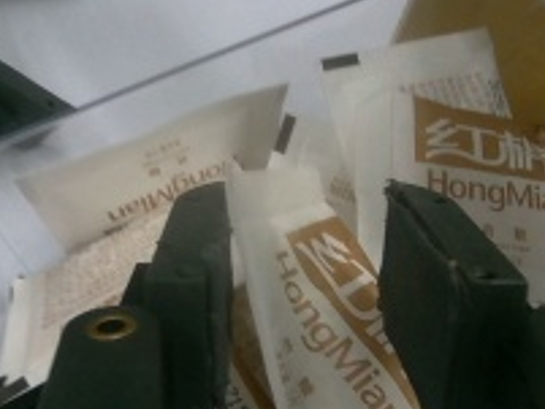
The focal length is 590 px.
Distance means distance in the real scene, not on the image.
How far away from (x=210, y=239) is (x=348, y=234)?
0.053 m

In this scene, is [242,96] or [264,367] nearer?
[264,367]

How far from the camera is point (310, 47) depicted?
0.263 m

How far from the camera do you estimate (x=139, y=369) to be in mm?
60

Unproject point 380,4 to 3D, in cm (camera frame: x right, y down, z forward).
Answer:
(5.3, -9.8, 28.7)

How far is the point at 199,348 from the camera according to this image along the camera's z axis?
7.2 cm

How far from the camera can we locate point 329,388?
0.338 feet

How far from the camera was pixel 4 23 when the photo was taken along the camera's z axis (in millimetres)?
238

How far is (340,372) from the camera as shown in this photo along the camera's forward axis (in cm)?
10.5

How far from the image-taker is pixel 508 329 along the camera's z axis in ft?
0.235

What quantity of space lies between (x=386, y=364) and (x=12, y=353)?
0.297ft

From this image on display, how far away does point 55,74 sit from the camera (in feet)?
0.746

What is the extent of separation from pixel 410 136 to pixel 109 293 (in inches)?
3.06

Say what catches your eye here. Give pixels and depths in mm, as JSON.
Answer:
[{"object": "HongMian sachet", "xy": [332, 326], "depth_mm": 109}]

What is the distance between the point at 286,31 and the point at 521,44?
13.2 cm

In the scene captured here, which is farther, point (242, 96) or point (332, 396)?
point (242, 96)

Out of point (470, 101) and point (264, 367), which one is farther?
point (470, 101)

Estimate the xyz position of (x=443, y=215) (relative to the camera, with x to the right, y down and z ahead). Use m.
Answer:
(0.025, 0.002, 0.088)
